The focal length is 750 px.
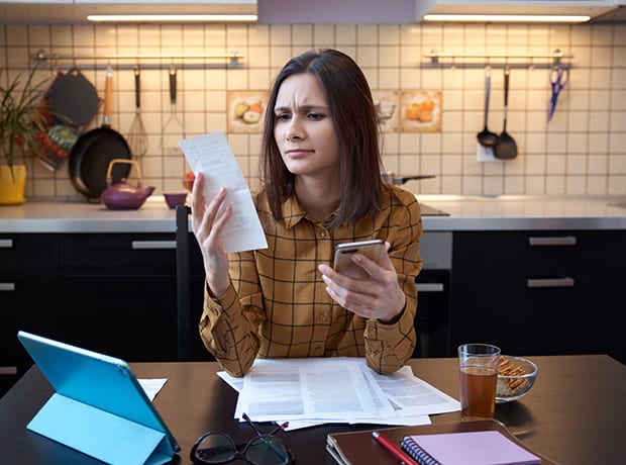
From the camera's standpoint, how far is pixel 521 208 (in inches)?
109

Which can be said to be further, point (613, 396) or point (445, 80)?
point (445, 80)

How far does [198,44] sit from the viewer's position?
118 inches

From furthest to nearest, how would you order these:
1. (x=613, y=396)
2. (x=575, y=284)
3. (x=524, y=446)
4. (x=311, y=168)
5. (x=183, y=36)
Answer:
(x=183, y=36) > (x=575, y=284) > (x=311, y=168) > (x=613, y=396) > (x=524, y=446)

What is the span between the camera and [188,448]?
0.95 metres

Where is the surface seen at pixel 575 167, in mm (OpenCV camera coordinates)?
(1085, -270, 3088)

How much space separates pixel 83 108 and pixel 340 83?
1.88m

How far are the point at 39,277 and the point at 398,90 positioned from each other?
1.55 meters

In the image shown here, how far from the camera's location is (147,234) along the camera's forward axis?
2.52 m

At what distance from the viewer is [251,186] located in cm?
306

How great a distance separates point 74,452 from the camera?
0.94 metres

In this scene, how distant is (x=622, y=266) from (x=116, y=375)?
214cm

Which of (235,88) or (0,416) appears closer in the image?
(0,416)

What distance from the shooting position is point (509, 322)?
8.41ft

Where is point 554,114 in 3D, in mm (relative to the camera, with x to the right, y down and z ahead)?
(990, -482, 3053)

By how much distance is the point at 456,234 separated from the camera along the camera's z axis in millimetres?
2508

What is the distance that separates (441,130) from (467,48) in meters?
0.35

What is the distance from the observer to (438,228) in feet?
8.19

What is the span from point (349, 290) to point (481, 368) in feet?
0.72

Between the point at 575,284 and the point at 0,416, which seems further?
the point at 575,284

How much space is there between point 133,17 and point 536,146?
1.69 metres

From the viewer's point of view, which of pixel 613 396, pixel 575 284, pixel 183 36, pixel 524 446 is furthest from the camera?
pixel 183 36

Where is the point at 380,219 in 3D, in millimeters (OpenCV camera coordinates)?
(135, -25, 1502)
